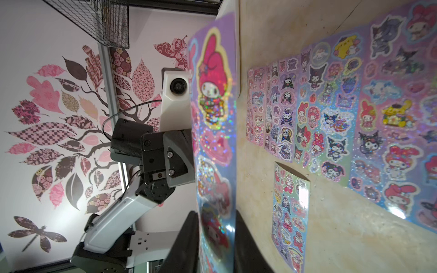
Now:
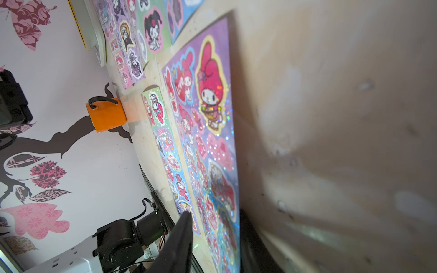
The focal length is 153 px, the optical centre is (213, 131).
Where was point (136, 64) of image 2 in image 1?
[287, 152]
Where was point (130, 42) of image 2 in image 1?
[288, 139]
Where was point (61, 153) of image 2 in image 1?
hidden
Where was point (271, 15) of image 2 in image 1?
out of view
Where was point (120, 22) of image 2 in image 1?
[285, 126]
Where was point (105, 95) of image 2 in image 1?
hidden
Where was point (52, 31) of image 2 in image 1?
hidden
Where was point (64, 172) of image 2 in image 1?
hidden
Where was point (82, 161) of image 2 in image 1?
hidden
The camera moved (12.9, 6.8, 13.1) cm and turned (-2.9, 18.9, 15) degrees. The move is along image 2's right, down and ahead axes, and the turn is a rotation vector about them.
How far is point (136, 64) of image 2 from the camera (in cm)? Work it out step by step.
Match in image 1: (287, 152)
Lens distortion: small, but non-square pixels can throw off triangulation
Depth by eye ≈ 17.1 cm
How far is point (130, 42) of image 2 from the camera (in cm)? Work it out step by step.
Match in image 1: (288, 139)
Lens distortion: small, but non-square pixels can throw off triangulation
Depth by eye ≈ 16.7 cm
